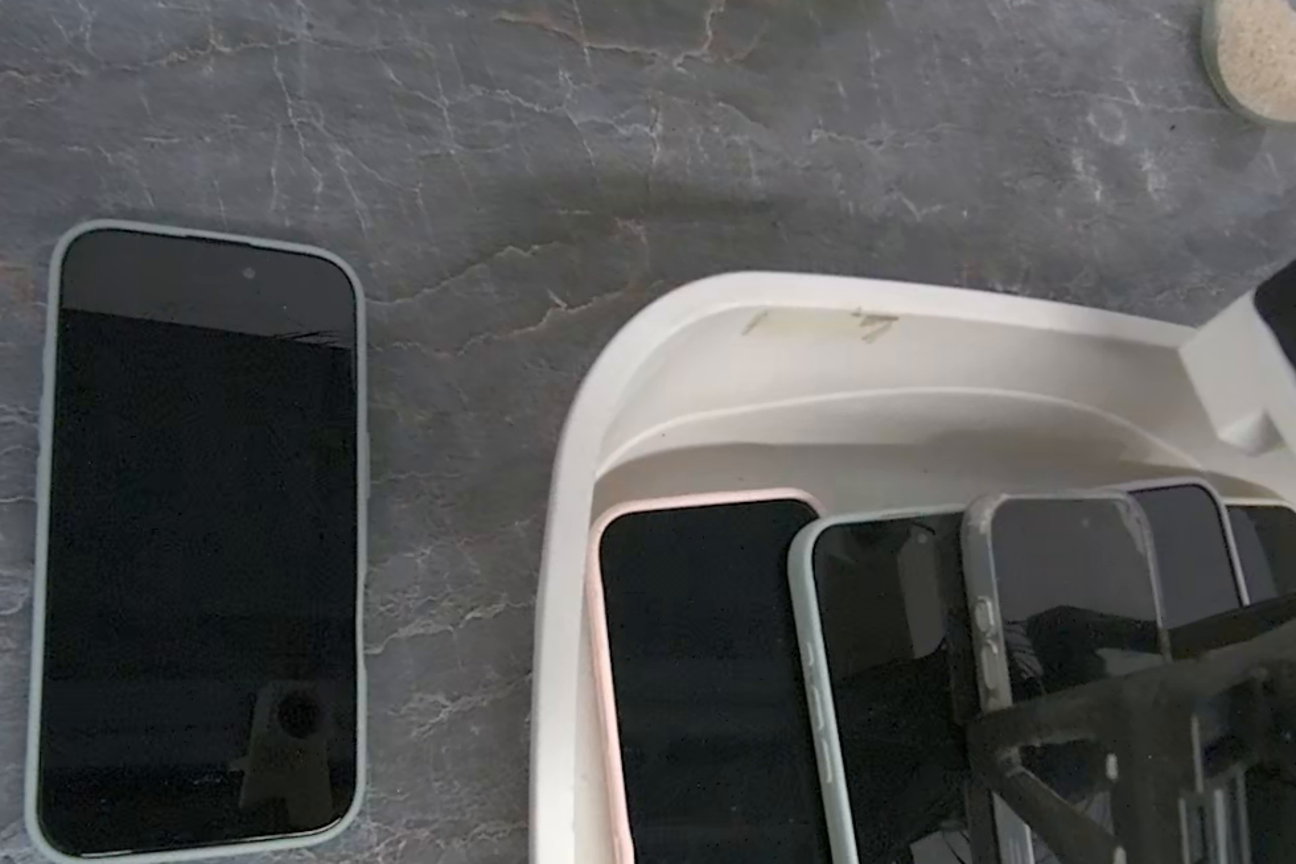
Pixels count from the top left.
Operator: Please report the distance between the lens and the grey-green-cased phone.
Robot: 22.6 cm
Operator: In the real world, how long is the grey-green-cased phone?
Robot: 15.2 cm
